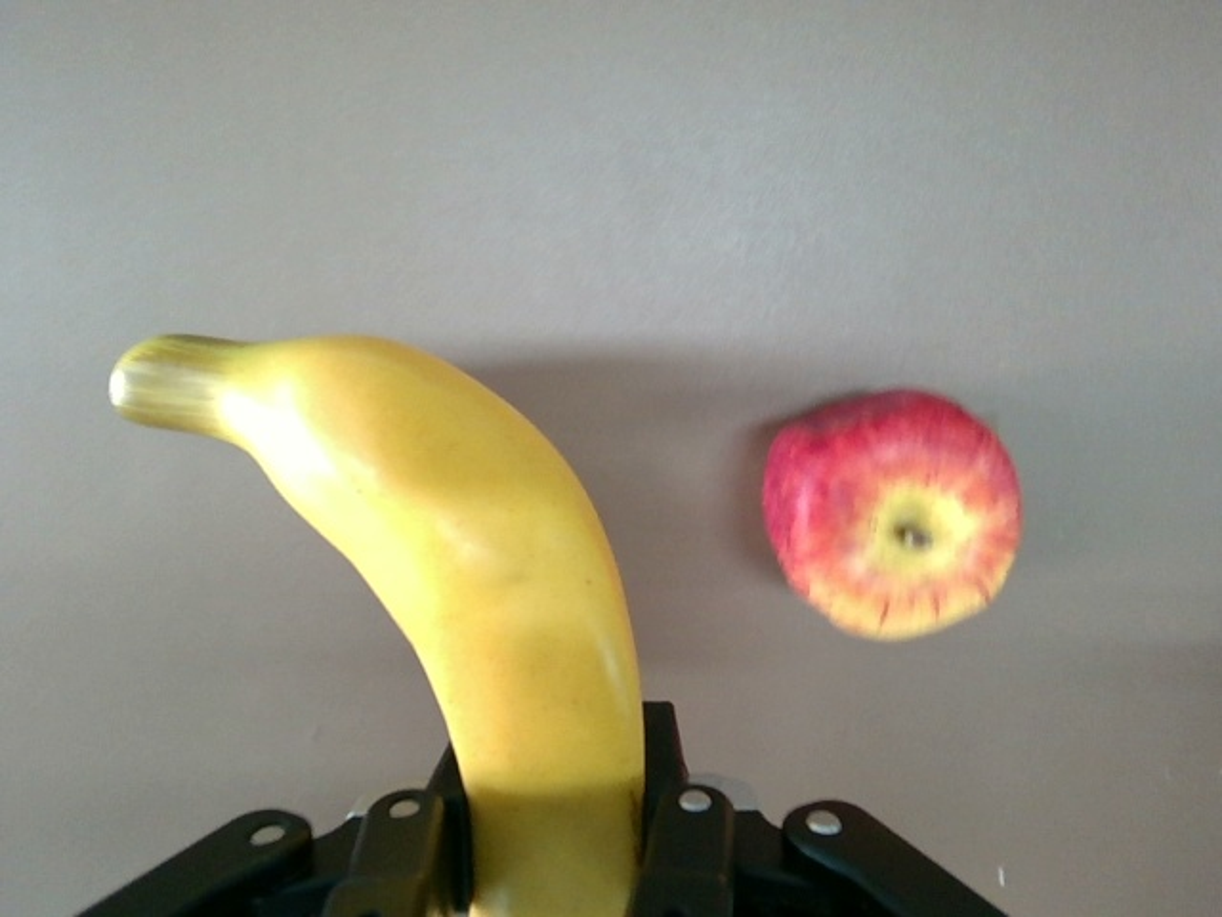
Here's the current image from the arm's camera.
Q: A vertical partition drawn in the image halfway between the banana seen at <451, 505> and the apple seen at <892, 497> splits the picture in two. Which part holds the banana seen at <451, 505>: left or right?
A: Left
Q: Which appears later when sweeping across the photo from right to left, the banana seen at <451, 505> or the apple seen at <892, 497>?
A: The banana
